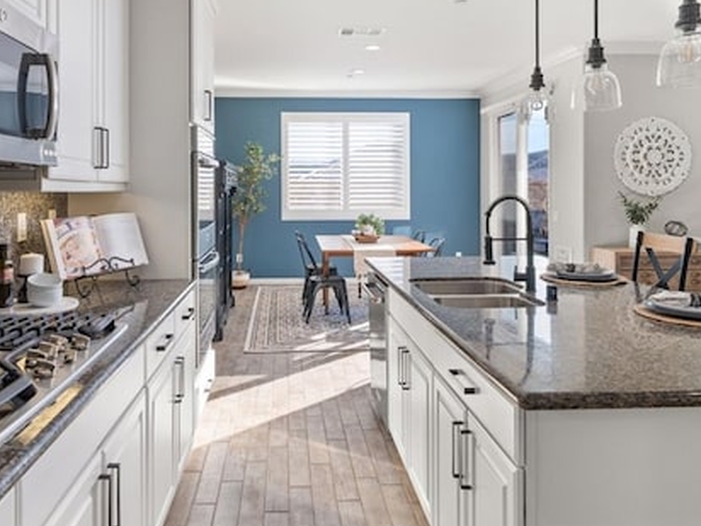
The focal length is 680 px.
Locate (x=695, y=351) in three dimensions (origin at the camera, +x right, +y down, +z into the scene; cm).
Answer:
(88, 23, 179)

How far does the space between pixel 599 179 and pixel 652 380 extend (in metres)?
5.38

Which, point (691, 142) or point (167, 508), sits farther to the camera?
point (691, 142)

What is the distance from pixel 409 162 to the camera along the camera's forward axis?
974 cm

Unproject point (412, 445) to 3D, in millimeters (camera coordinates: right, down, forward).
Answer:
(246, 730, 2743)

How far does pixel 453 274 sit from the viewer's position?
3275 millimetres

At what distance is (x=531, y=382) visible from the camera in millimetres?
1486

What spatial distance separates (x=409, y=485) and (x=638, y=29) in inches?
180

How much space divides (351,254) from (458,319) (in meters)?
4.54

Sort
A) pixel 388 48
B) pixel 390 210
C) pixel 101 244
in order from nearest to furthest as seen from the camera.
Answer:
pixel 101 244 < pixel 388 48 < pixel 390 210

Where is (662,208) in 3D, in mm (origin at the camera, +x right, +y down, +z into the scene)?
(2939, -516, 6587)

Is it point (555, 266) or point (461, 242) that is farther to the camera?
point (461, 242)

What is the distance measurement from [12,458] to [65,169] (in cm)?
144

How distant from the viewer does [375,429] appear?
3.74 metres

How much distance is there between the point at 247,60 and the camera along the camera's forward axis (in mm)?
7000

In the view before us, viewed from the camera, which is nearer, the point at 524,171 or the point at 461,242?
the point at 524,171

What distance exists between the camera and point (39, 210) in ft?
9.41

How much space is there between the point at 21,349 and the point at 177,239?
1.72m

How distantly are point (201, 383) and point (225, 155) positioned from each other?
6136 millimetres

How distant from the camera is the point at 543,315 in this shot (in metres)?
2.27

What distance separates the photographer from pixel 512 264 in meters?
3.78

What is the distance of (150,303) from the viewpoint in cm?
256

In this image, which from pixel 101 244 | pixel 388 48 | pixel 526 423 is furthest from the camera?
pixel 388 48
